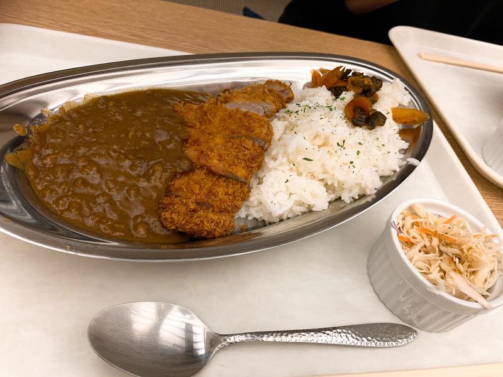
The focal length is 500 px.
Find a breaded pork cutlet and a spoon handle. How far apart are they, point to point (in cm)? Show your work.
Breaded pork cutlet: pixel (222, 158), depth ≈ 32.1 cm
Spoon handle: pixel (335, 336), depth ≈ 27.5 cm
Gap across the image ≈ 11.9 cm
Depth gap = 32.1 - 27.5 = 4.6 cm
Straight-line distance = sqrt(gap across the image^2 + depth gap^2) = sqrt(11.9^2 + 4.6^2) = 12.8 cm
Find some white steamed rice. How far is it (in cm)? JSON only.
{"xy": [324, 155], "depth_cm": 34.3}
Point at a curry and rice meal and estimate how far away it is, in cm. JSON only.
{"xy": [213, 154], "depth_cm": 32.1}
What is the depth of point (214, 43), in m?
0.466
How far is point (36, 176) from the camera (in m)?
0.299
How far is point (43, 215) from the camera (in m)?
0.283
